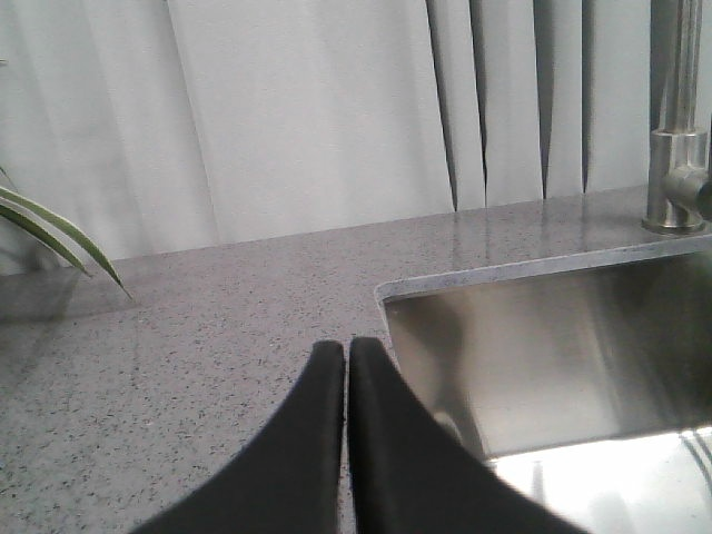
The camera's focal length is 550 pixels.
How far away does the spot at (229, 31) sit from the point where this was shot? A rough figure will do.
55 centimeters
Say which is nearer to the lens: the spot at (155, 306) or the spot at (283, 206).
the spot at (155, 306)
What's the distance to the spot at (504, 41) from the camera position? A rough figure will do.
58 centimeters
